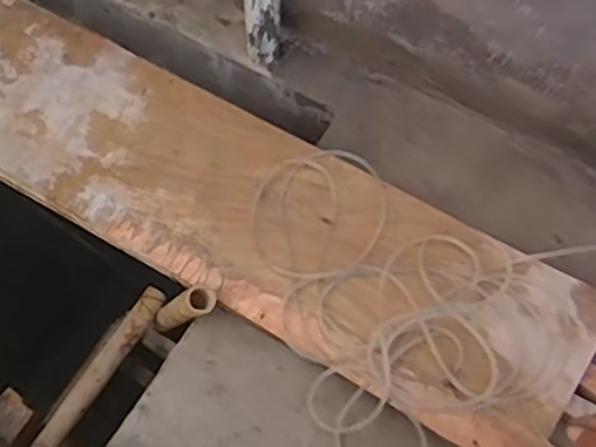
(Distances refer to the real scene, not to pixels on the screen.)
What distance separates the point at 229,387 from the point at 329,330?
244 millimetres

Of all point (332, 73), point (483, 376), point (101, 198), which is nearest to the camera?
point (483, 376)

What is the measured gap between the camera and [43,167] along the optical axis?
59.33 inches

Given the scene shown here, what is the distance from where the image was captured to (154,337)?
72.22 inches

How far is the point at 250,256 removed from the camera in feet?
4.603

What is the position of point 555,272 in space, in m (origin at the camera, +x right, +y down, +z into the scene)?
(0.474, 0.093, 1.346)

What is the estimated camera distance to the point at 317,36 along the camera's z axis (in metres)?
1.650

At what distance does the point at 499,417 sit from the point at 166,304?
83.9 centimetres

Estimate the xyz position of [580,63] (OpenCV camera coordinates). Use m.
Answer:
(0.493, -0.278, 1.309)

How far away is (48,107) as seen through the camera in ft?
5.101

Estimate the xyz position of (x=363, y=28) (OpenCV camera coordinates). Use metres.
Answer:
(0.137, -0.419, 1.563)

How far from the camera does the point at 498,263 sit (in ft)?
4.456

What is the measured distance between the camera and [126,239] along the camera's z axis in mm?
1443

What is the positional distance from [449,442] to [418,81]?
769mm

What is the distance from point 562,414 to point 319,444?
17.39 inches

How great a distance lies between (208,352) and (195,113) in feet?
1.695

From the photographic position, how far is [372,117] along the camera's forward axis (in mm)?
1623

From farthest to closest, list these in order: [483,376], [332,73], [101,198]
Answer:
[332,73]
[101,198]
[483,376]

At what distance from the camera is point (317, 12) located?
160.5 centimetres

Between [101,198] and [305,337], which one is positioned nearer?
[305,337]

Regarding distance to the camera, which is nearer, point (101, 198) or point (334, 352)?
point (334, 352)

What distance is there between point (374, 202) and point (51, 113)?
750mm

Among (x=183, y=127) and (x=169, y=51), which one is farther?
(x=169, y=51)
